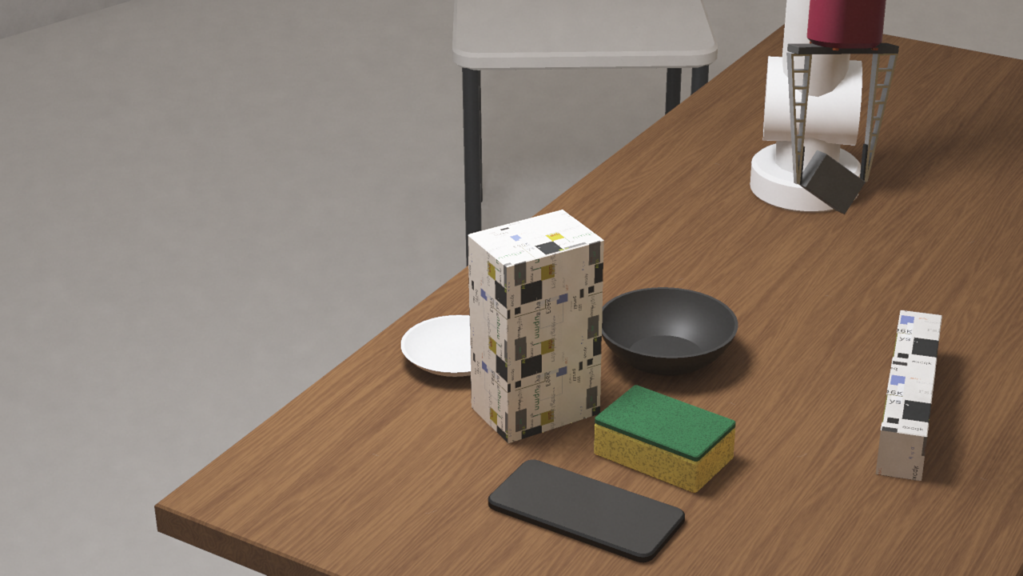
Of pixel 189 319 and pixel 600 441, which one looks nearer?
pixel 600 441

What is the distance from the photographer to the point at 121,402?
8.978 ft

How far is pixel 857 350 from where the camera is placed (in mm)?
1601

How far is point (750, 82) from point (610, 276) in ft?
1.81

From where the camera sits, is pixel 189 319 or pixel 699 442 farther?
pixel 189 319

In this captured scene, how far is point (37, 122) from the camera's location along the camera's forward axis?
12.205 ft

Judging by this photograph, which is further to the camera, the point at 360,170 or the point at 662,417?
the point at 360,170

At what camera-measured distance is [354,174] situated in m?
3.48

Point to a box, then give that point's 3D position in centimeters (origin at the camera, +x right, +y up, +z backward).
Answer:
(535,324), at (2.0, -3.0, -142.8)

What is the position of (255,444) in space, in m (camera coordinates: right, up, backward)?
(-0.220, -0.134, -1.472)

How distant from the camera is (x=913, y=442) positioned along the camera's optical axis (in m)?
1.40

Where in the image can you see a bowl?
(440,346)

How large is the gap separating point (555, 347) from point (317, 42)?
2.81m

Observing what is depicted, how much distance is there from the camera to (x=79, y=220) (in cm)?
330.6

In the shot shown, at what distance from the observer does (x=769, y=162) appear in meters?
1.88

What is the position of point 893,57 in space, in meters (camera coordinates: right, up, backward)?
(0.298, 0.180, -1.338)

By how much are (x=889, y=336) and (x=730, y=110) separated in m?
0.55

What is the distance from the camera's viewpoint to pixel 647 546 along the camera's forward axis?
4.367ft

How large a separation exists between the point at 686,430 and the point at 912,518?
0.19 metres
